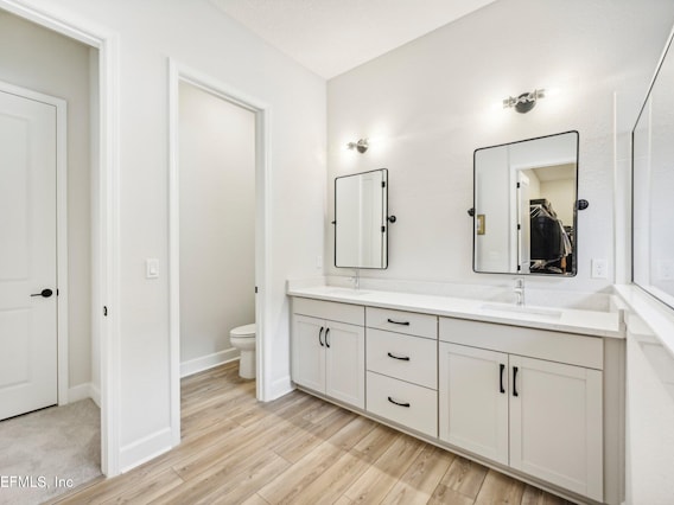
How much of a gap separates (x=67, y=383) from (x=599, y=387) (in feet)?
11.1

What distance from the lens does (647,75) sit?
1.74m

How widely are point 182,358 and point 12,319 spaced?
1.28m

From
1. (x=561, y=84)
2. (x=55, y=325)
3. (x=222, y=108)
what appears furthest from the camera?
(x=222, y=108)

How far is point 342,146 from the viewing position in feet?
9.79

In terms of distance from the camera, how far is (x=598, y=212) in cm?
187

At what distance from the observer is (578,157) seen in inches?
75.5

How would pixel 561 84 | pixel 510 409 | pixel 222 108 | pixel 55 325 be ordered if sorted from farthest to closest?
pixel 222 108 → pixel 55 325 → pixel 561 84 → pixel 510 409

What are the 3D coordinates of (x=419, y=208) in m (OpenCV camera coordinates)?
(0.64, -0.35, 2.54)

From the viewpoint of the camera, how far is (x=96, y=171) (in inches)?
96.3

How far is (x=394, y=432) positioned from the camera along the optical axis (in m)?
2.12

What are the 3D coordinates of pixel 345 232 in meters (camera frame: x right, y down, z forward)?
(0.07, -0.18, 2.94)

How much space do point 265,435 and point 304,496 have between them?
1.90 ft

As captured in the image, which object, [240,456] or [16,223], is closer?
[240,456]

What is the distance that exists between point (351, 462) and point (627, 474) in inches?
47.7

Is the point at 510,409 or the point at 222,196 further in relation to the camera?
the point at 222,196

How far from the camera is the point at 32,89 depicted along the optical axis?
224cm

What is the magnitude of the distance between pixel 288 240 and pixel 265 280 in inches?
16.3

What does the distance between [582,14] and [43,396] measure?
4340mm

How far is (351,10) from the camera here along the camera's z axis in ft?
7.20

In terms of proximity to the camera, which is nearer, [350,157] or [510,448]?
[510,448]

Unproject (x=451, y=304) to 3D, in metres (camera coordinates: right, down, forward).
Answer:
(0.72, 0.33, 2.08)

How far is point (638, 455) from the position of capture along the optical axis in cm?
114
